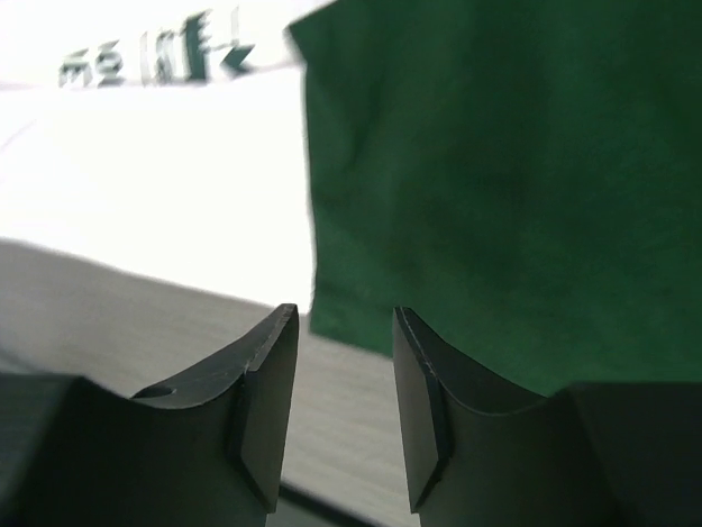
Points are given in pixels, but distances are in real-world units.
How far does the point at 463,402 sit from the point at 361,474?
0.219m

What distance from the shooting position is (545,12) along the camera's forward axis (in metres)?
0.150

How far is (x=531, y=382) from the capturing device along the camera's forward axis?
0.192m

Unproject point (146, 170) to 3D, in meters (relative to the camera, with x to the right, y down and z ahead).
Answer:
(-0.126, -0.057, 0.269)

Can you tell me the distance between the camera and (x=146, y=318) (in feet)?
1.034

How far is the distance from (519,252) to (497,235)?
1.1 centimetres

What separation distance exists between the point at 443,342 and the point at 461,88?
0.354ft

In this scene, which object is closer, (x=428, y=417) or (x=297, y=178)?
(x=428, y=417)

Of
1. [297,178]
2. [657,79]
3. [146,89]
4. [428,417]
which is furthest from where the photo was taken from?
[146,89]

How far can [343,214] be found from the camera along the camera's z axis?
209 millimetres

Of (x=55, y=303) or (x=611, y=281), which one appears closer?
(x=611, y=281)

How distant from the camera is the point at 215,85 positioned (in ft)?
0.744

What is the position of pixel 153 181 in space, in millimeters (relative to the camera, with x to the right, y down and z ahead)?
(-122, -51, 270)

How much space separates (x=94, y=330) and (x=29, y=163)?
0.137 metres

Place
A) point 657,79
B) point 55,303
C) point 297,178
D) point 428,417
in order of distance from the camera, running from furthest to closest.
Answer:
point 55,303 → point 297,178 → point 657,79 → point 428,417

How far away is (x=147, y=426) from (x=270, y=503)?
68mm

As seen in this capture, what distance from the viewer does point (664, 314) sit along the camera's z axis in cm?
15.8

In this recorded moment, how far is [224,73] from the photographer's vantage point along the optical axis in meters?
0.222

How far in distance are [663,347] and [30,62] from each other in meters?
0.394

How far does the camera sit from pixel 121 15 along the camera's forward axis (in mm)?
243

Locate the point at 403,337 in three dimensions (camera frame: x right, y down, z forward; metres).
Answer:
(0.014, 0.019, 0.115)

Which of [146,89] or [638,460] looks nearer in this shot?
[638,460]

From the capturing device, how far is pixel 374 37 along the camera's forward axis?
0.178 metres
